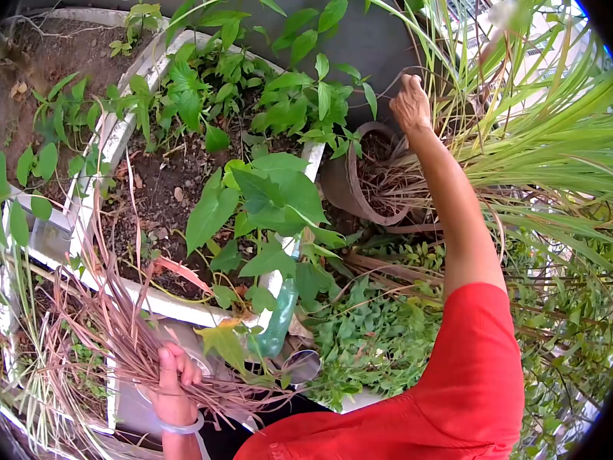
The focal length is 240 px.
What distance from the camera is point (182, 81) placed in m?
0.192

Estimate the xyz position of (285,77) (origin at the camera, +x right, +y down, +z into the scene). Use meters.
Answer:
(-0.026, -0.211, 0.276)

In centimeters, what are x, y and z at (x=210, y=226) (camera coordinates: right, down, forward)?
(-12.2, -0.5, 28.4)

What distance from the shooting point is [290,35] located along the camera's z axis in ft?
1.014

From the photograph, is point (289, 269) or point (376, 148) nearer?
point (289, 269)

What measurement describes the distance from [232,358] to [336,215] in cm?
59.5

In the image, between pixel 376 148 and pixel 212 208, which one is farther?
pixel 376 148

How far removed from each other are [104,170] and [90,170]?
57mm

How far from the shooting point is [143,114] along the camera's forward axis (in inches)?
11.64

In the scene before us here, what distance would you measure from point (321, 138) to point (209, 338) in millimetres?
416

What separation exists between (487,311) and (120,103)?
576 millimetres

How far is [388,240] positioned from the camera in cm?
86.0

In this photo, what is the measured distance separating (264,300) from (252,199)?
0.172 metres

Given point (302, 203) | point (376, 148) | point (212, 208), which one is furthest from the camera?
point (376, 148)

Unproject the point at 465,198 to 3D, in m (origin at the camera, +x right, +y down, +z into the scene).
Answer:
(0.195, -0.036, 0.238)

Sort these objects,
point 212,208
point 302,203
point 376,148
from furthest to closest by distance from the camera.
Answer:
point 376,148 > point 212,208 > point 302,203

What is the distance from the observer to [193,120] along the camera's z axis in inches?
8.67

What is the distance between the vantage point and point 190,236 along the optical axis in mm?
282

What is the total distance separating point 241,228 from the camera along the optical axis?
0.326 metres

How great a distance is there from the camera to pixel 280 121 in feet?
1.120

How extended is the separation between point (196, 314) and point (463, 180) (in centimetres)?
47.9

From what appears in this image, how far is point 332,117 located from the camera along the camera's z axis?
405 millimetres
